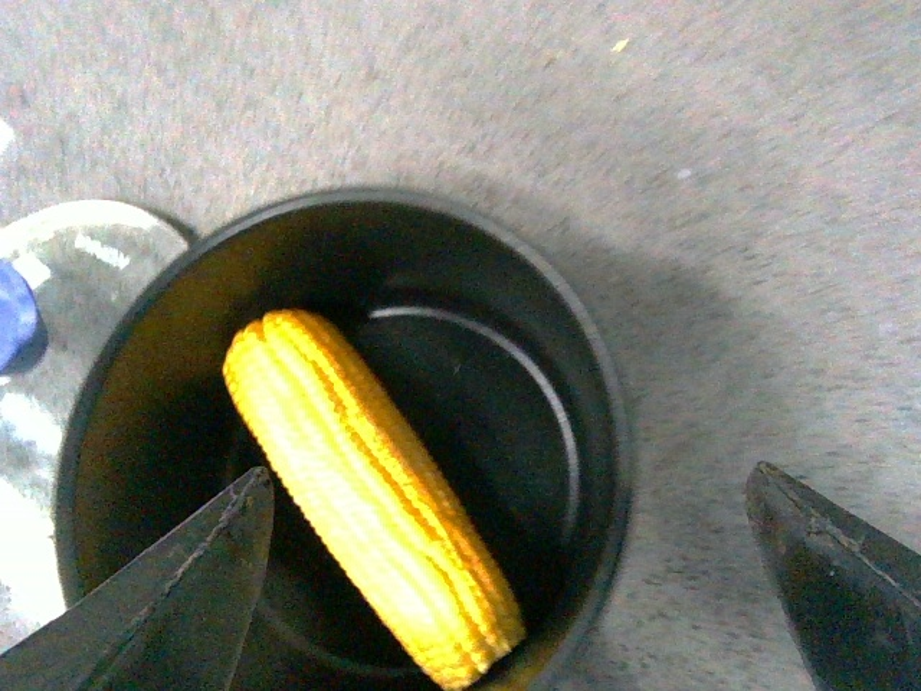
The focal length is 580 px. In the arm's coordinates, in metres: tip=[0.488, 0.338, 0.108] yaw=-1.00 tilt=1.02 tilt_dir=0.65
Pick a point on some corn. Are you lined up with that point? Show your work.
Corn: pixel (360, 474)
Spot straight below the gripper: (520, 575)
Error right in the image ≈ -0.052 m
Error up in the image ≈ 0.026 m
Image right, in the arm's axes = (cos(yaw), sin(yaw)) = (cos(-1.00), sin(-1.00)) = (0.540, -0.841)
Image up, in the arm's axes = (-sin(yaw), cos(yaw)) = (0.841, 0.540)
Move = error right × image right + error up × image up = -0.052 × (0.540, -0.841) + 0.026 × (0.841, 0.540) = (-0.006, 0.058) m
Goal = tip + move = (0.488, 0.338) + (-0.006, 0.058) = (0.482, 0.396) m
Distance to move = √((-0.006)² + 0.058²) = 0.058 m
Lined up (within 0.02 m)? 0.058 ≥ 0.02, so no
